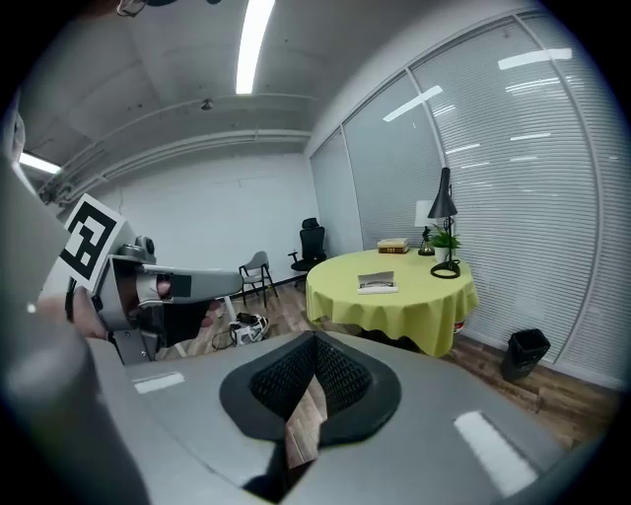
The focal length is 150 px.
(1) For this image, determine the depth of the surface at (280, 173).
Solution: Its depth is about 265.2 centimetres.
